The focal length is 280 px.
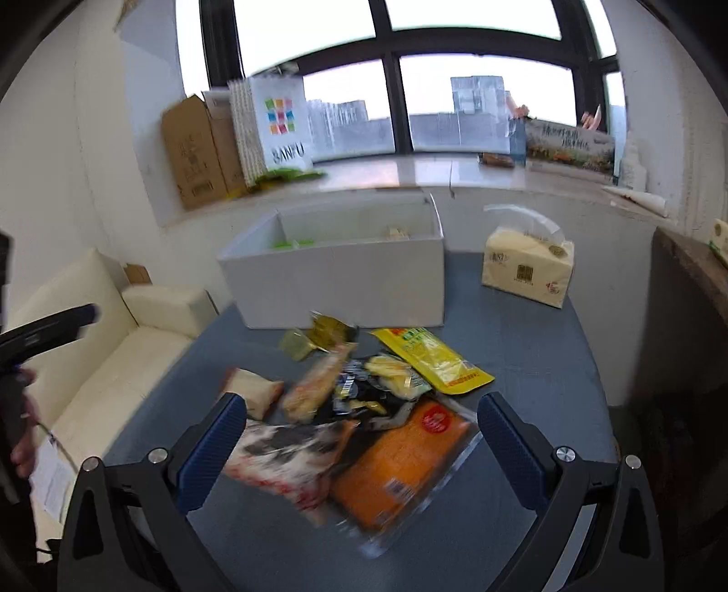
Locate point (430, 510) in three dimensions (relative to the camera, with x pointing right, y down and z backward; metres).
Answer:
(0.056, 0.153, -0.176)

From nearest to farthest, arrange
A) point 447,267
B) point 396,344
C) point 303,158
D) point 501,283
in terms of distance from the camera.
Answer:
point 396,344
point 501,283
point 447,267
point 303,158

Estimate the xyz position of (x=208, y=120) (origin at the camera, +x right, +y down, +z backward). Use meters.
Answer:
(-0.457, -0.590, -0.604)

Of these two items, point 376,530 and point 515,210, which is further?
point 515,210

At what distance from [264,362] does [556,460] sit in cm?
33.6

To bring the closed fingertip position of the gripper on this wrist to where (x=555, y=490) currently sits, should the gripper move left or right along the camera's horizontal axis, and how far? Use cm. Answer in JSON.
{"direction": "right", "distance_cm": 5.0}

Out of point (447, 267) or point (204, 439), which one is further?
point (447, 267)

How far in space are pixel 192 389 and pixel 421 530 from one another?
31.6 centimetres

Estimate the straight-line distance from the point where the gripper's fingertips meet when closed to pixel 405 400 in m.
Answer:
0.100

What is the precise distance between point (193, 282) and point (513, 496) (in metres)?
1.021

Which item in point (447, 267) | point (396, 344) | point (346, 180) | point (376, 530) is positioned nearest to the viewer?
point (376, 530)

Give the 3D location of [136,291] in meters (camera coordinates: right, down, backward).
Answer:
(-0.986, -0.104, -0.950)

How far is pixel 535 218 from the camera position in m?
0.293

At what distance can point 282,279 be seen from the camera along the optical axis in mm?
338

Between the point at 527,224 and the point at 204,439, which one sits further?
the point at 527,224

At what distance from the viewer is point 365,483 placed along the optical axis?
19.2 centimetres

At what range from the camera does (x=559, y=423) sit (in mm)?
205

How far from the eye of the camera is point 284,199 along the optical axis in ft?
1.853

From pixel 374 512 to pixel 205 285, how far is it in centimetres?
88.8

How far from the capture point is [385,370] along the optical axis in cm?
22.4

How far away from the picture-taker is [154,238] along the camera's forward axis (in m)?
0.790

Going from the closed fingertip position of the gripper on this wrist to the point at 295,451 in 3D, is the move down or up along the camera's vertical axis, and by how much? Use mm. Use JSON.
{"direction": "down", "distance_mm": 58}

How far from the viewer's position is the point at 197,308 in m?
0.820

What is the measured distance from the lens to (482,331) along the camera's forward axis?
327mm

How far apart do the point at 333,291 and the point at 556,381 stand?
282 millimetres

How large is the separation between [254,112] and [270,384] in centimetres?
83.8

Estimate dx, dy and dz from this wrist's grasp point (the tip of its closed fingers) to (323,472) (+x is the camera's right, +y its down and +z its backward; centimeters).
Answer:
(-2.5, 7.1, -4.1)
